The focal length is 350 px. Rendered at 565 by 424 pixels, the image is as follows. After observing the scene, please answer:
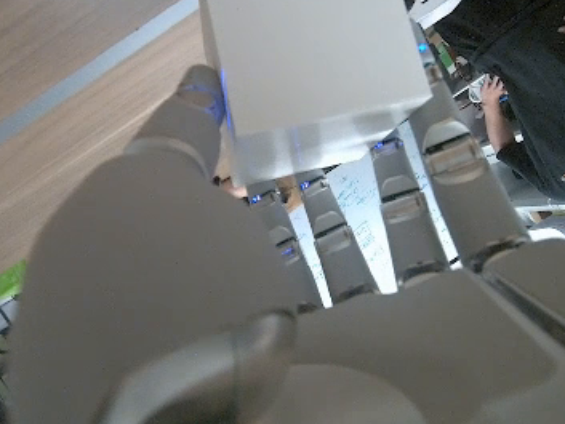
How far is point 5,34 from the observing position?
0.581 ft

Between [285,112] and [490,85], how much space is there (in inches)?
60.64

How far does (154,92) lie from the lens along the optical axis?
31.3 centimetres

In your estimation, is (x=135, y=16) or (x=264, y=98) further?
(x=135, y=16)

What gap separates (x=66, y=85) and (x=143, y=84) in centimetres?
6.5

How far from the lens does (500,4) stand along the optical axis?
1.15 meters

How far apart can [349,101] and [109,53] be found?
199 millimetres

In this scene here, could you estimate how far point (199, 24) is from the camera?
10.40 inches

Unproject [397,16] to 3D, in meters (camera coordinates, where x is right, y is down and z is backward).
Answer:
(0.036, -0.056, -0.111)

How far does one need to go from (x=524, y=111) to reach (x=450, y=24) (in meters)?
0.38

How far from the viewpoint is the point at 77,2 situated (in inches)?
7.30

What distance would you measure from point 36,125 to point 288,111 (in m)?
0.24

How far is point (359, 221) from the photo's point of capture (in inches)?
78.56

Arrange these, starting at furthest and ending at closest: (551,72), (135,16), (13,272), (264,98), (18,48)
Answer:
(551,72)
(13,272)
(135,16)
(18,48)
(264,98)

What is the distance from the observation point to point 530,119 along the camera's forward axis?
1.22 metres

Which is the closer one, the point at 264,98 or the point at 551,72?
the point at 264,98

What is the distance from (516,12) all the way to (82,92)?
4.400ft

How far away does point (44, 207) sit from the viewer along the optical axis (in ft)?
1.28

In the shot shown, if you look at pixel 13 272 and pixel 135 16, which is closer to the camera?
pixel 135 16

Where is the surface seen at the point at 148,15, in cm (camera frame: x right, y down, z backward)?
(-8.7, -11.6, -22.4)

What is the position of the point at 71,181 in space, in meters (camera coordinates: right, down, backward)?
(-0.225, -0.030, -0.372)

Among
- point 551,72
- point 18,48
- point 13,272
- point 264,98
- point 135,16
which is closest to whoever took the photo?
point 264,98

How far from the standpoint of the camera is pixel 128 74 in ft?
0.88
